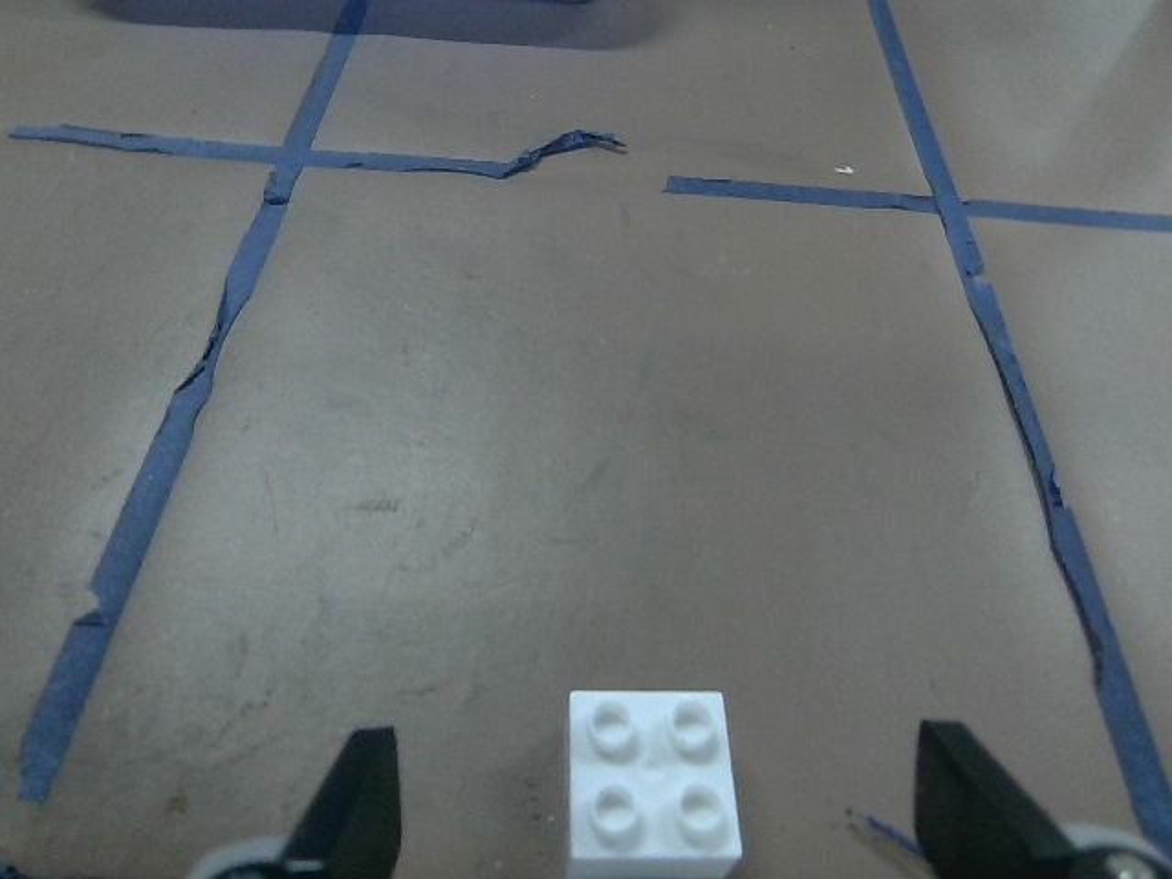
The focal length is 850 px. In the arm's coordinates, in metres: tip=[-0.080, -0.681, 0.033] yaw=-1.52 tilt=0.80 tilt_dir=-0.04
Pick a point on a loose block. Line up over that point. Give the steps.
Loose block: at (656, 773)
Spot straight below the gripper: (648, 759)
Gap right in the picture ≈ 0.002 m
Gap up in the picture ≈ -0.002 m
Picture right, in the arm's axes = (cos(yaw), sin(yaw)) = (cos(-1.52), sin(-1.52)) = (0.051, -0.999)
Picture up, in the arm's axes = (-sin(yaw), cos(yaw)) = (0.999, 0.051)
Move = gap right * picture right + gap up * picture up = 0.002 * (0.051, -0.999) + (-0.002) * (0.999, 0.051) = (-0.002, -0.002) m
New position = tip + move = (-0.080, -0.681) + (-0.002, -0.002) = (-0.082, -0.683) m
Length of the move = sqrt((-0.002)^2 + (-0.002)^2) = 0.003 m
Already lined up (within 0.02 m)? 0.003 < 0.02, so yes
